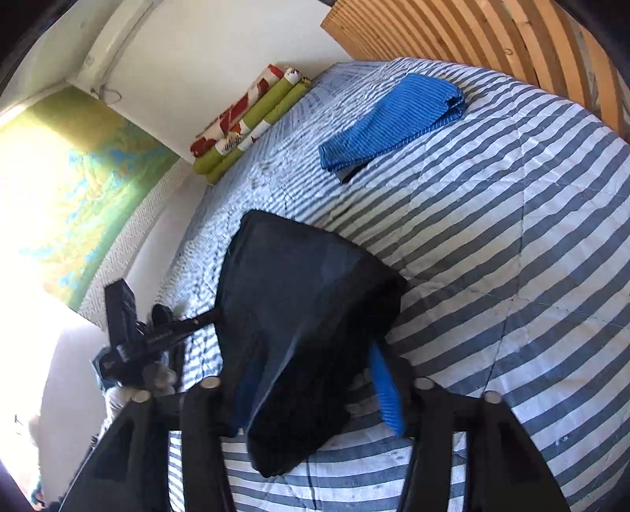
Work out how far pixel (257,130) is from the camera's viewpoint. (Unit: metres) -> 1.136 m
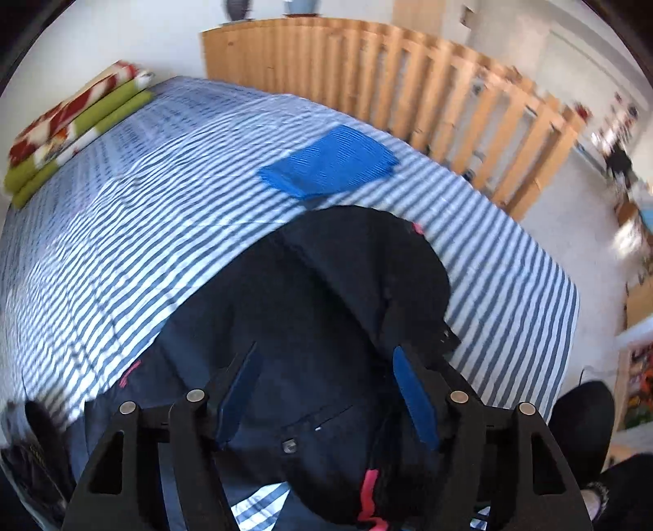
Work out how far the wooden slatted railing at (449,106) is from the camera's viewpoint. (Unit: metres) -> 0.407 m
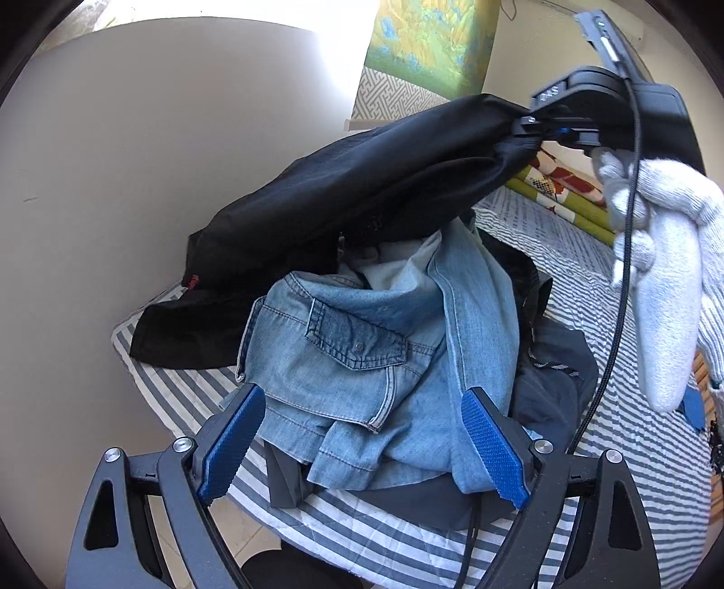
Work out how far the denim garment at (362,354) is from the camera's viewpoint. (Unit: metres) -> 0.268 m
